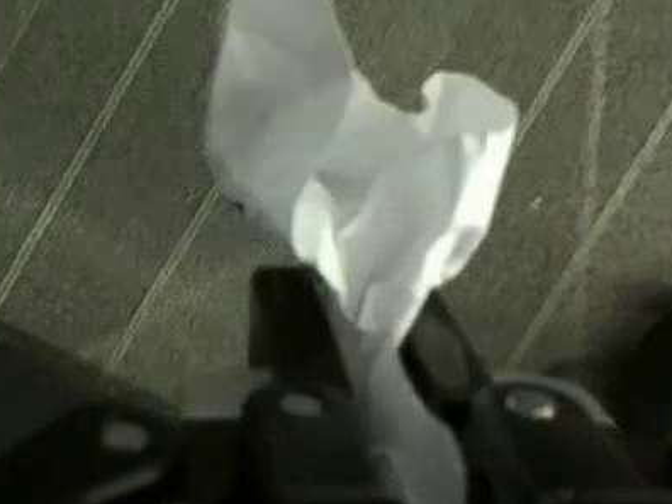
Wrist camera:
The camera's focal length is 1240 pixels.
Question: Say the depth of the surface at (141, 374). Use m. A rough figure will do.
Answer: 1.01m

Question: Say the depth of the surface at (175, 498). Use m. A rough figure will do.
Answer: 0.12m

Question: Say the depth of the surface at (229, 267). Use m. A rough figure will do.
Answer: 1.01m

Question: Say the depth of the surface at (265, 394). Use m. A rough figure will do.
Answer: 0.13m

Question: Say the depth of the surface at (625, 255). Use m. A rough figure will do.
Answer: 1.13m

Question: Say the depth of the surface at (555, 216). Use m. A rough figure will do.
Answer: 1.10m

